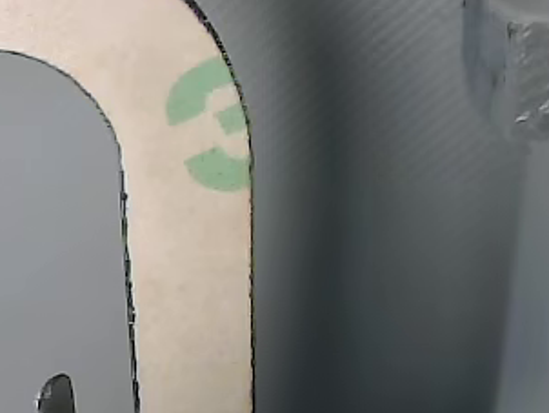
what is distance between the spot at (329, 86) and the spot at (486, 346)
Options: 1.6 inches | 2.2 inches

1.6 inches

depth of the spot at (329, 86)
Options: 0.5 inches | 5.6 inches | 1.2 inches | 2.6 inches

5.6 inches

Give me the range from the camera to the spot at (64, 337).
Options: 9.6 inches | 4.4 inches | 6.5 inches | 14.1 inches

6.5 inches

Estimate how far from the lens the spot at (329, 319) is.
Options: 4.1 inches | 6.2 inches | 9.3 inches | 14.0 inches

6.2 inches

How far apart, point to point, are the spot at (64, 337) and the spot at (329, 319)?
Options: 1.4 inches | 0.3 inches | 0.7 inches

1.4 inches

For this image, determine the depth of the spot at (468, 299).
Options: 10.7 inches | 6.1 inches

6.1 inches

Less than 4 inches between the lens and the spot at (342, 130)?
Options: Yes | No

No

